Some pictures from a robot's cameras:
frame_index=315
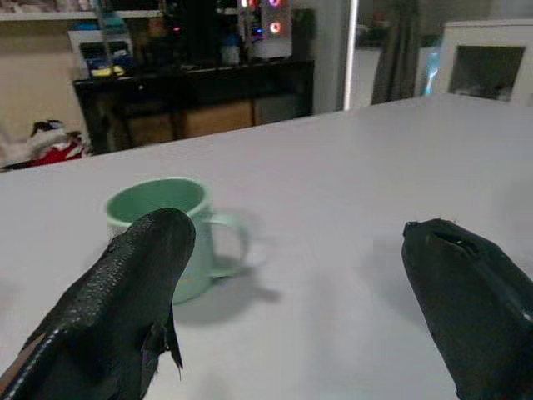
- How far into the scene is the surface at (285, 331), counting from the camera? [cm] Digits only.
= 23.9
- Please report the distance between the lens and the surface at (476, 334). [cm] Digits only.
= 7.1
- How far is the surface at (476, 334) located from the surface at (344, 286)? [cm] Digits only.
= 21.0
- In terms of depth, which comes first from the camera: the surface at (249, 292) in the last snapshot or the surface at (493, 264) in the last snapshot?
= surface at (493, 264) in the last snapshot
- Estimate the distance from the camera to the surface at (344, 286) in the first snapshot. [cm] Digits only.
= 27.6
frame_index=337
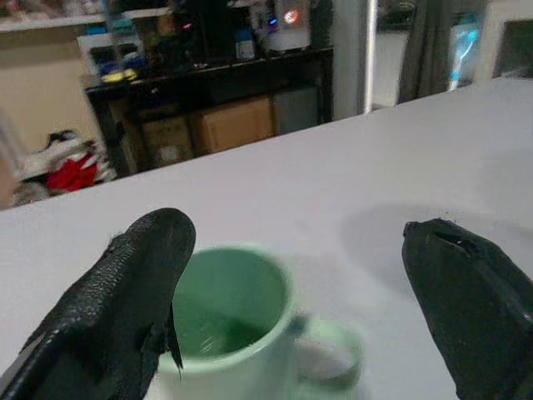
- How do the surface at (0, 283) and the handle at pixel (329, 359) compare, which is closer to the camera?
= handle at pixel (329, 359)
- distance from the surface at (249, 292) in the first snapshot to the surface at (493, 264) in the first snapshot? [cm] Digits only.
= 22.3
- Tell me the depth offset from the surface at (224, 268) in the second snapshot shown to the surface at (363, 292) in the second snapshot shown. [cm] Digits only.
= 4.7
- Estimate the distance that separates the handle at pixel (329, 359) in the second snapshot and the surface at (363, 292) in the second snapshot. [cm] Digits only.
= 6.3
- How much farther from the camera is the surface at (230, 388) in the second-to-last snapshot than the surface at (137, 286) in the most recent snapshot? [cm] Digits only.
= 13.8
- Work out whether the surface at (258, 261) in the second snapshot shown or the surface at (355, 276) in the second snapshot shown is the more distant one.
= surface at (355, 276) in the second snapshot shown
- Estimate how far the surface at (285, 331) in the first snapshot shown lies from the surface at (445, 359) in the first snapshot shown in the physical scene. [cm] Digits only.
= 16.7
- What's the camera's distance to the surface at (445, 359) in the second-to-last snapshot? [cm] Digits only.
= 8.4
